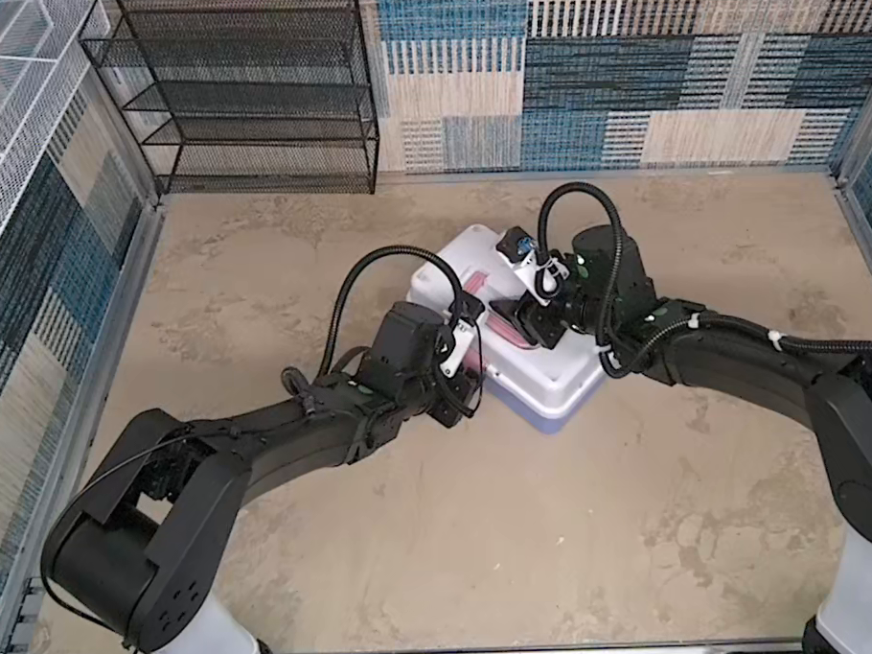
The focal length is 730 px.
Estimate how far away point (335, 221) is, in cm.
117.8
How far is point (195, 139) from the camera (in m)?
1.176
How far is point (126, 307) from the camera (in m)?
1.113
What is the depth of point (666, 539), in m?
0.859
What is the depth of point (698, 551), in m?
0.849
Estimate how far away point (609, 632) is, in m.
0.798
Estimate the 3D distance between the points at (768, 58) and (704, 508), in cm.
67.0
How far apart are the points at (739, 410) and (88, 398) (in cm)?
90.2
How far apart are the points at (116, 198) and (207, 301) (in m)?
0.255
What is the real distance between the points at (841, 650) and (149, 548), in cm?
58.3
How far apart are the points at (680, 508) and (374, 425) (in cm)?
42.7
